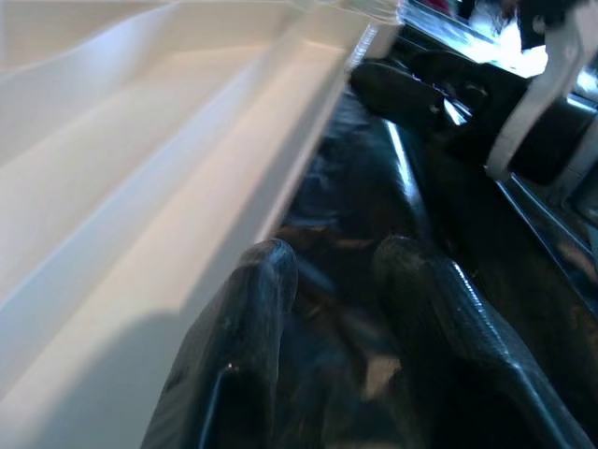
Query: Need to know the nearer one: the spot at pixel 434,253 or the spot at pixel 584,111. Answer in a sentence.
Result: Of the spot at pixel 434,253 and the spot at pixel 584,111, nearest the camera position is the spot at pixel 434,253.
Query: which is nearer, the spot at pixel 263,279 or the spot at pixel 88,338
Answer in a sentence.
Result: Of the two, the spot at pixel 263,279 and the spot at pixel 88,338, the one nearest the camera is the spot at pixel 263,279.
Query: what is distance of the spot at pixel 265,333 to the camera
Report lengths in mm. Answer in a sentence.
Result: In camera coordinates, the spot at pixel 265,333 has a depth of 64 millimeters.
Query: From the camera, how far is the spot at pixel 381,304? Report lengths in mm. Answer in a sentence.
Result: The spot at pixel 381,304 has a depth from the camera of 89 millimeters.
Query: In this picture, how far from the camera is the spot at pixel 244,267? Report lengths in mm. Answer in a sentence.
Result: The spot at pixel 244,267 has a depth from the camera of 76 millimeters.
